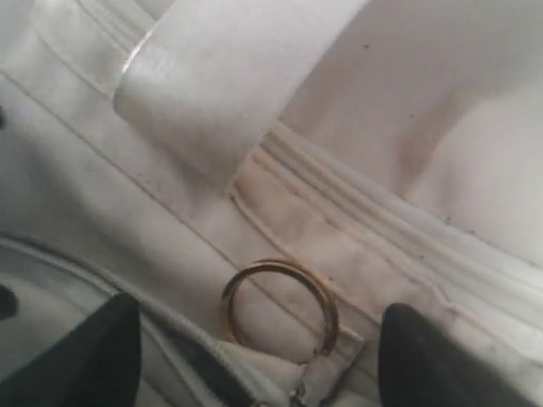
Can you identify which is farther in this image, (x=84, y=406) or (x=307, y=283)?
(x=307, y=283)

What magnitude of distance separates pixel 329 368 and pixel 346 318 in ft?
0.038

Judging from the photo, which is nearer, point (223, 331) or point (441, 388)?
point (441, 388)

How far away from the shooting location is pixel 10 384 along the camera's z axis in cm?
7.9

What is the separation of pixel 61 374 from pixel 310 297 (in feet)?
0.181

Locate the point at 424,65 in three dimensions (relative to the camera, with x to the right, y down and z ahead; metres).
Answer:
(0.039, -0.035, 0.134)

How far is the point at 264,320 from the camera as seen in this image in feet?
0.392

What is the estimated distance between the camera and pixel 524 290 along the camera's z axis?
114 millimetres

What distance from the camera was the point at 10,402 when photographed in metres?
0.074

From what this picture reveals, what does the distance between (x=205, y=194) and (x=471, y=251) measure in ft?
0.202

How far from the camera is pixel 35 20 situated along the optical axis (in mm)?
142

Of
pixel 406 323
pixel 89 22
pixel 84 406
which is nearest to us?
pixel 84 406

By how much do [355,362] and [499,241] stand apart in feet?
0.139

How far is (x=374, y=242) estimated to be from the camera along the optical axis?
4.62 inches

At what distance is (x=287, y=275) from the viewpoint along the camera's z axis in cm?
11.9

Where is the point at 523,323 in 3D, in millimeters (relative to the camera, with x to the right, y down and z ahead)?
(53, 25, 113)

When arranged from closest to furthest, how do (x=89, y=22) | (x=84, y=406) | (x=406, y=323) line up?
(x=84, y=406) → (x=406, y=323) → (x=89, y=22)

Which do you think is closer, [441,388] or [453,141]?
[441,388]

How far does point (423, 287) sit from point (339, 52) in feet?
0.209

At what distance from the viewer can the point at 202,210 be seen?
0.125 m

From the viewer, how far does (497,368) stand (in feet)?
0.357

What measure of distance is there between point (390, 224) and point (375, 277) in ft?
0.040

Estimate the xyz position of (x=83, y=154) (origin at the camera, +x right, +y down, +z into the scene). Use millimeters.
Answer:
(-47, -12, 131)
